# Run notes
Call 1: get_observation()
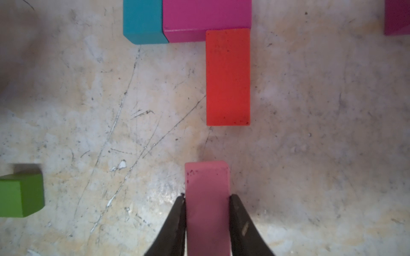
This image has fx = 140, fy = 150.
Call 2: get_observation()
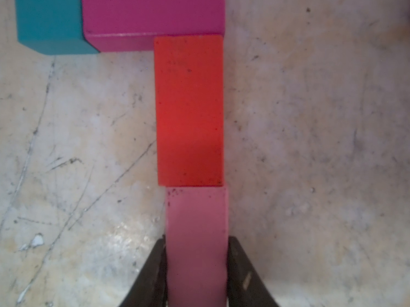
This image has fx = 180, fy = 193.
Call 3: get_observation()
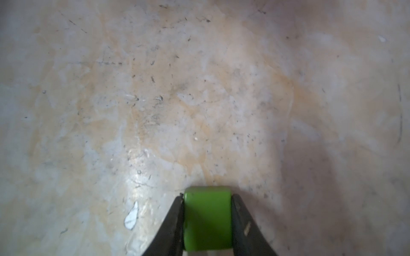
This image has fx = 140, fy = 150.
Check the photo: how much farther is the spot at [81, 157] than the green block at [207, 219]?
roughly 0.023 metres
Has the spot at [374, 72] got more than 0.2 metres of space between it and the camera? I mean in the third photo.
no
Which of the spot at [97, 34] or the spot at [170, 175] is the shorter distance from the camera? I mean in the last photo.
the spot at [170, 175]
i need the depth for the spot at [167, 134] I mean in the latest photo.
roughly 0.113 metres
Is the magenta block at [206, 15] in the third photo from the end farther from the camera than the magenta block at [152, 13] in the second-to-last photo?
yes
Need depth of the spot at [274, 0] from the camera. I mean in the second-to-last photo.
roughly 0.090 metres
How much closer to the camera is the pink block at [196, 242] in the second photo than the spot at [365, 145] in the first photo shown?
0.020 metres
